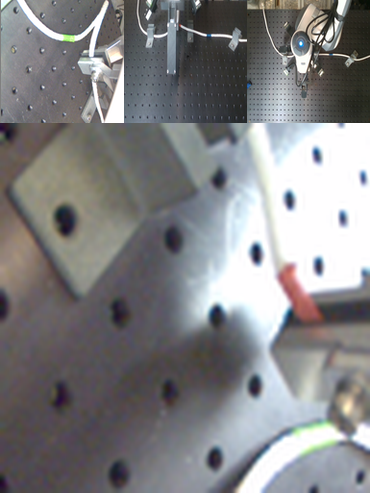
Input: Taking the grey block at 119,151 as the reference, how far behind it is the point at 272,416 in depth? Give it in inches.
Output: 1.6 inches
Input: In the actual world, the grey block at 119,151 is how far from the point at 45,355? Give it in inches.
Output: 1.7 inches
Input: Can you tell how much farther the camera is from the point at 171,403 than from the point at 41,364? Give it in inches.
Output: 1.0 inches
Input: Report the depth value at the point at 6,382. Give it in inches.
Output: 4.1 inches
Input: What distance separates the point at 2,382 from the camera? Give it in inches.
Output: 4.1 inches
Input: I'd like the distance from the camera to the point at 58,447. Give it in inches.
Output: 4.4 inches
